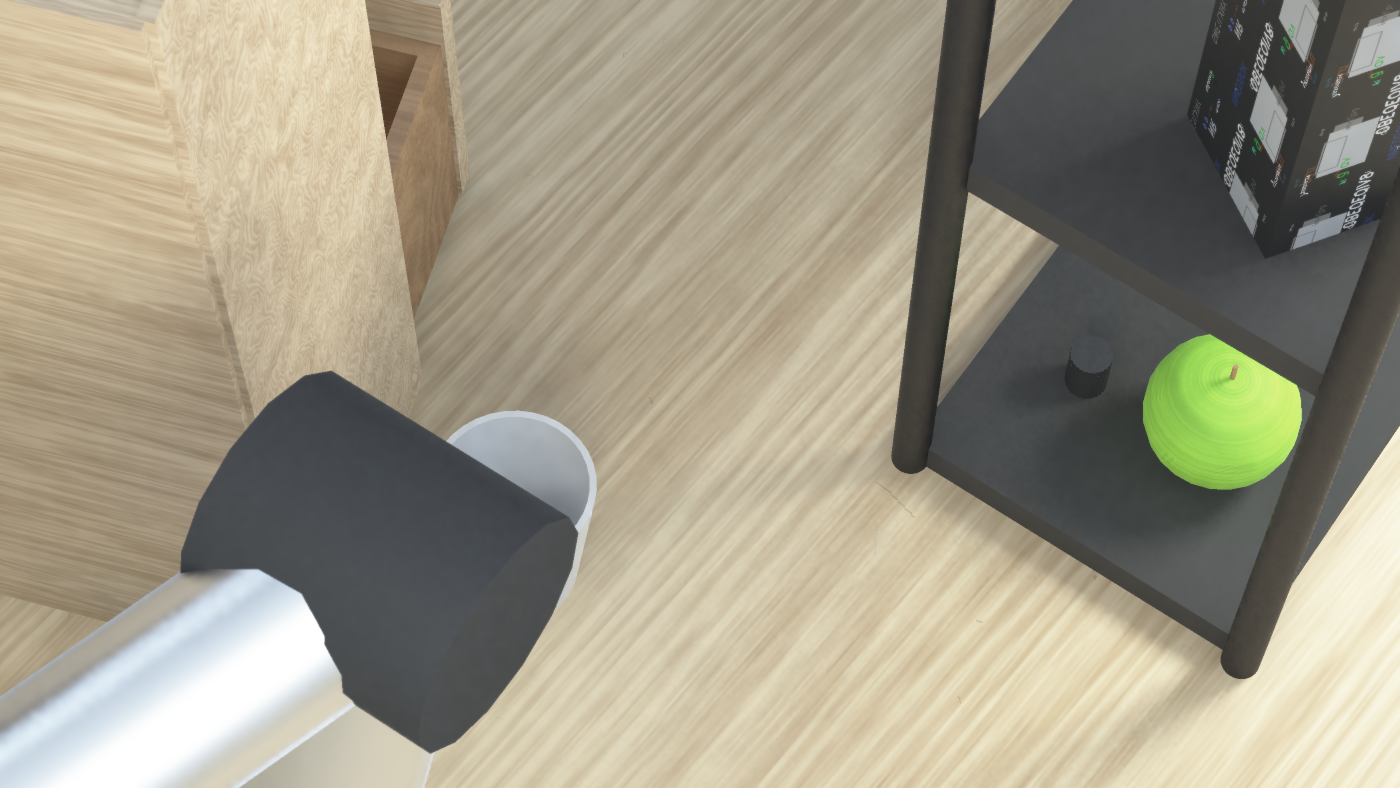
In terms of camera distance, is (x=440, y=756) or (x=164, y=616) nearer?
(x=164, y=616)

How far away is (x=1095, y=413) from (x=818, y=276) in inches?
5.88

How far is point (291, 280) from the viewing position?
1248 mm

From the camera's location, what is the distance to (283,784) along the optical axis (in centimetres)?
109.5

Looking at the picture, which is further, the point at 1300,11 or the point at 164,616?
the point at 1300,11

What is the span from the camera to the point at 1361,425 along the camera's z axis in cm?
149.8

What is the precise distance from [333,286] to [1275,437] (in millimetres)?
420

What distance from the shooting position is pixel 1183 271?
4.115ft

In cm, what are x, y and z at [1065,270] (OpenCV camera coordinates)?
(17.0, -5.7, 153.5)

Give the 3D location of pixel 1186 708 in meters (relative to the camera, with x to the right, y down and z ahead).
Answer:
(0.214, 0.138, 1.453)

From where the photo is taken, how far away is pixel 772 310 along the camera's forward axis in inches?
60.83

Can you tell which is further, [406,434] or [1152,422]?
[1152,422]

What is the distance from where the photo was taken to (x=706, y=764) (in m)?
1.440

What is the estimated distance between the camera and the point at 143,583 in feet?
4.648

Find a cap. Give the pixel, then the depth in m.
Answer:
(1088, 367), 1.483 m

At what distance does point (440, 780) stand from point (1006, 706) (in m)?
0.250

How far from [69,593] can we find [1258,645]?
1.705 feet

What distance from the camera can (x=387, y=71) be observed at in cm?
146.8
